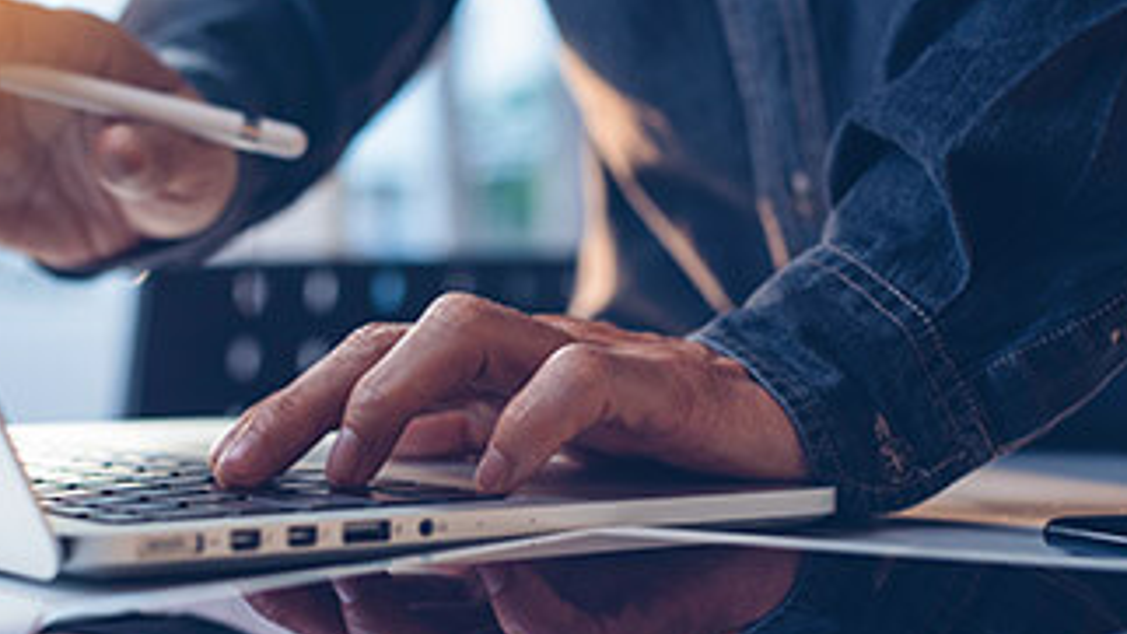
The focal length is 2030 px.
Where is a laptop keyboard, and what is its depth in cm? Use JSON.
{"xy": [201, 492], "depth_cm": 51.9}
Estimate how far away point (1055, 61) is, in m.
0.578
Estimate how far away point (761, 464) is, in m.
0.561
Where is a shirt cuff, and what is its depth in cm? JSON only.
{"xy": [859, 380], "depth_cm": 56.9}
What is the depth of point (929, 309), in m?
0.578
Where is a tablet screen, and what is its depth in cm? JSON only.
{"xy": [659, 632], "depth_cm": 40.5}
